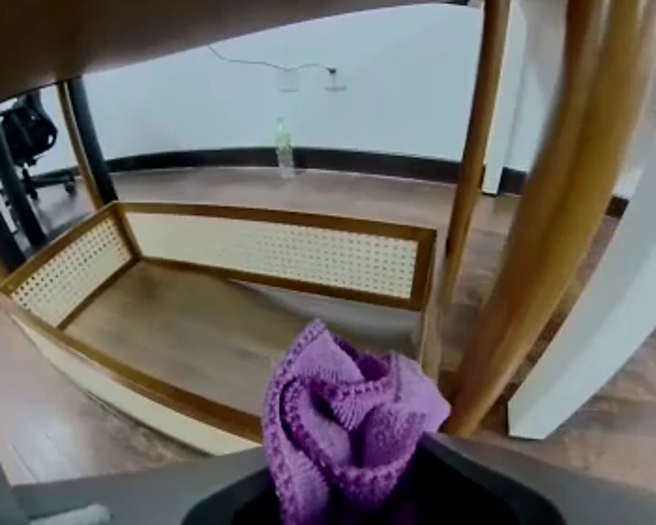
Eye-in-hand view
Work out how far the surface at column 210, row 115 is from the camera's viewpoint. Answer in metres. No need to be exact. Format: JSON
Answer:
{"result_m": 1.23}
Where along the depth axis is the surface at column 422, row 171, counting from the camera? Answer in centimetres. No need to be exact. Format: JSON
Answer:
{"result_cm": 98}
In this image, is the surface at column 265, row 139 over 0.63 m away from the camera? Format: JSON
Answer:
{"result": true}
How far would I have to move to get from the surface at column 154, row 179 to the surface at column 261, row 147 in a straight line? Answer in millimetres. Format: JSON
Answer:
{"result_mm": 607}
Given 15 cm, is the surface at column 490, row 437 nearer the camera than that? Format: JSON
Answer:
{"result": false}
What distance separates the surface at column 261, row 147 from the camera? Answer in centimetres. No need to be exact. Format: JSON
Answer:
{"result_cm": 122}
